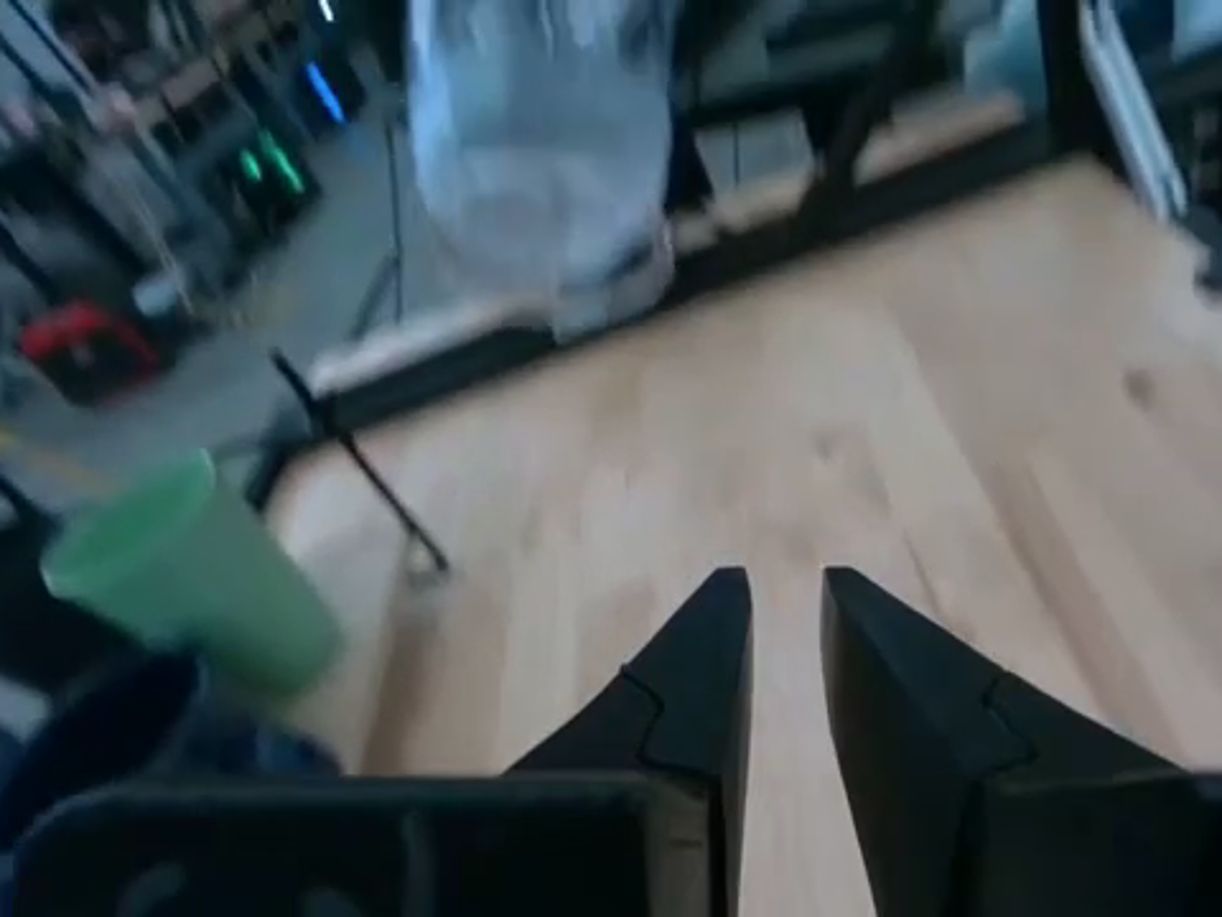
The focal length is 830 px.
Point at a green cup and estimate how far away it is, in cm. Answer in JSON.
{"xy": [171, 561], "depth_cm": 36.6}
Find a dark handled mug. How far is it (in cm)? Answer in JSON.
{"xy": [148, 724], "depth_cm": 36.3}
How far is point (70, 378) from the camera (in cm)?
360.5
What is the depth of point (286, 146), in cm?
468.5
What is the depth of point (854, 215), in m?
0.659
